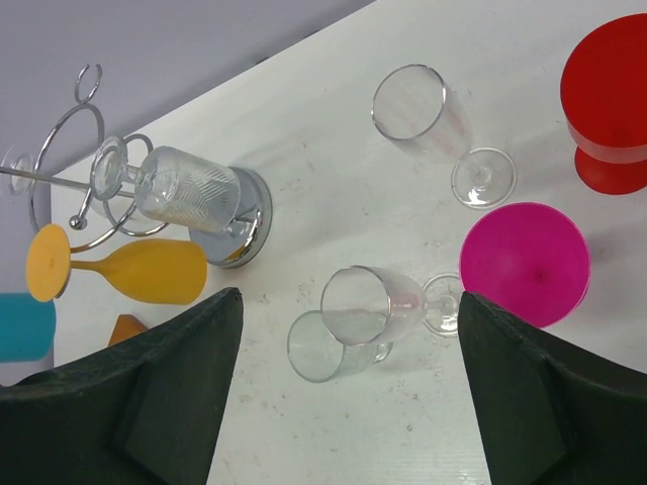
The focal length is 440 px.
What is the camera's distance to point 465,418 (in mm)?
441

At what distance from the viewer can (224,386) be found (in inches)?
5.21

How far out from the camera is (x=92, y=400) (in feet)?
0.221

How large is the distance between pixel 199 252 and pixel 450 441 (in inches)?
14.37

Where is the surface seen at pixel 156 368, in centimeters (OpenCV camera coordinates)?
(-3.2, 2.4, 8.8)

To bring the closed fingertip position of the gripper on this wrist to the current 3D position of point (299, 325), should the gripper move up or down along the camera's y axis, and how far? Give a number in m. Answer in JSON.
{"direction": "down", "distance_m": 0.063}

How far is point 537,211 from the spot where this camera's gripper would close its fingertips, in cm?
18.8

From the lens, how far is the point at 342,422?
517mm

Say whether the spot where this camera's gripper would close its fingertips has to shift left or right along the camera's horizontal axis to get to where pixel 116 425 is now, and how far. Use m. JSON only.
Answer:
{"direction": "left", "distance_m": 0.042}

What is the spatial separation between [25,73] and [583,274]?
74.3cm

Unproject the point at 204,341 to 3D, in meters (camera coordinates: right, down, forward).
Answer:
(-0.030, 0.025, 0.114)

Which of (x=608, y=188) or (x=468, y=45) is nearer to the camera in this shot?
(x=608, y=188)

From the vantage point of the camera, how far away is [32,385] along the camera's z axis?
0.070 meters

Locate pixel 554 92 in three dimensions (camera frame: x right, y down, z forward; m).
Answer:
(0.238, -0.155, 0.432)

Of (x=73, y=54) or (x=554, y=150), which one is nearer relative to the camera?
(x=554, y=150)

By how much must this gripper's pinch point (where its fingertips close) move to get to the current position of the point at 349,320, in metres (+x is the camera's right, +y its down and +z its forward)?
(0.009, 0.034, 0.142)

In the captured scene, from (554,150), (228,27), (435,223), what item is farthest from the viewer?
(228,27)

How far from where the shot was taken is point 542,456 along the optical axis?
3.17 inches

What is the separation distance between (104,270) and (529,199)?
0.456 metres

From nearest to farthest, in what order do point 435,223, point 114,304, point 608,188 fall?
point 608,188, point 435,223, point 114,304

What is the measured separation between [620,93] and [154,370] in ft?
0.986

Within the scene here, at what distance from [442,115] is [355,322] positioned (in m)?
0.145

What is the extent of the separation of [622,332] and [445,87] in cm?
28.2

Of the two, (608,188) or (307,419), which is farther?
(307,419)

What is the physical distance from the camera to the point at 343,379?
0.524 m

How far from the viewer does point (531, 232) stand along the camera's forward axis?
286 mm

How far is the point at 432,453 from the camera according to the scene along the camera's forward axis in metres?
0.455
